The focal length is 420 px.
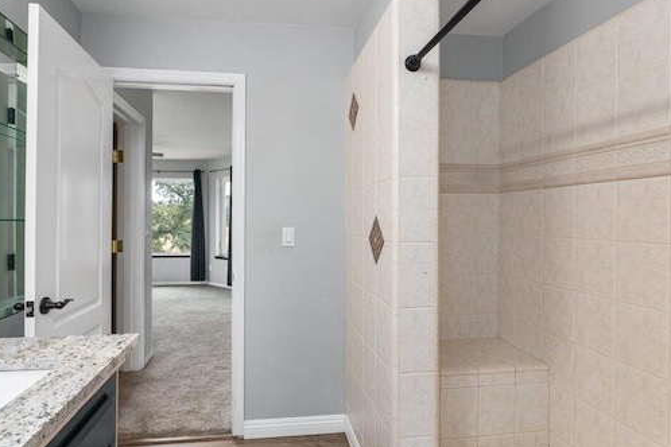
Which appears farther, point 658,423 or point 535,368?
point 535,368

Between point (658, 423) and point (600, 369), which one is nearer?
point (658, 423)

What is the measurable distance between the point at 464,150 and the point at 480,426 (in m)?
1.54

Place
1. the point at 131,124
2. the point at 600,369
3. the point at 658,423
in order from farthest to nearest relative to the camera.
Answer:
the point at 131,124 > the point at 600,369 > the point at 658,423

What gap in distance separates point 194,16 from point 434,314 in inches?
80.3

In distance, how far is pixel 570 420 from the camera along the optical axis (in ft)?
6.62

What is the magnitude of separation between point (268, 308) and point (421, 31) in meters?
1.60

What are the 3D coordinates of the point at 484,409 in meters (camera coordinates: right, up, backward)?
(0.73, -0.92, -2.08)

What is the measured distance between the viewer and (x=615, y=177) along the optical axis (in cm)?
186

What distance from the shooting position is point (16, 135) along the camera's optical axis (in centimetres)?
166

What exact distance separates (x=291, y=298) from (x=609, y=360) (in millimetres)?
1545

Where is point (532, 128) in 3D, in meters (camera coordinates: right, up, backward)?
(1.06, 0.51, -2.40)

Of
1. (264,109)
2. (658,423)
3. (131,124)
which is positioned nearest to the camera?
(658,423)

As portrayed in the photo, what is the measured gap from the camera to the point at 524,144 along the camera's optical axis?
8.03ft

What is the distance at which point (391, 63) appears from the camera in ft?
5.52

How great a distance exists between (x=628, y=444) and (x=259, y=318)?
1.78 metres

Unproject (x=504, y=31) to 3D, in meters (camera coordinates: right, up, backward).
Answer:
(0.99, 1.13, -2.64)

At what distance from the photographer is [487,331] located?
2616 mm

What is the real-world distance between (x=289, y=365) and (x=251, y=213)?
92cm

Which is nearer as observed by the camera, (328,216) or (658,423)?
(658,423)

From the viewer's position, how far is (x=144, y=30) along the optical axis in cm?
236

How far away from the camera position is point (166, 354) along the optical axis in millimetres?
3826

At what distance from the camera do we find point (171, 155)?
7828 millimetres
